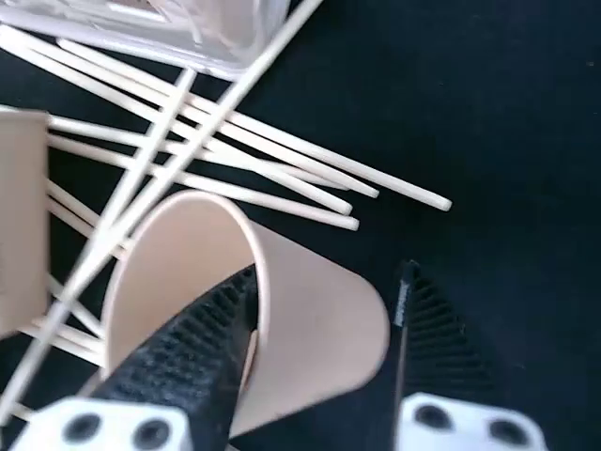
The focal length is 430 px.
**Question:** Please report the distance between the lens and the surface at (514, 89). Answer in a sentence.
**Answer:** I'd say 186 millimeters.

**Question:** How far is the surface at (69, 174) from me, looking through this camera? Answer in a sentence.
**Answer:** Its depth is about 207 millimeters.

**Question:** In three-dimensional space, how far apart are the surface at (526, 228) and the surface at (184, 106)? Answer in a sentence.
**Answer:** It comes to 165 millimeters.

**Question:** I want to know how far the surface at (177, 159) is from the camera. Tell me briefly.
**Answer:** Roughly 198 millimeters.

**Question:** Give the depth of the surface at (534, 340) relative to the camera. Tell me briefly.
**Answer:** 200 millimeters from the camera.

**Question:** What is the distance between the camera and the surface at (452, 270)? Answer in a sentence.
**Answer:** It's 199 millimeters away.

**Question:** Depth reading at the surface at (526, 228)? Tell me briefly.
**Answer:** About 194 millimeters.

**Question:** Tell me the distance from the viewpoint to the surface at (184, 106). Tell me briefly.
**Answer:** Close to 195 millimeters.

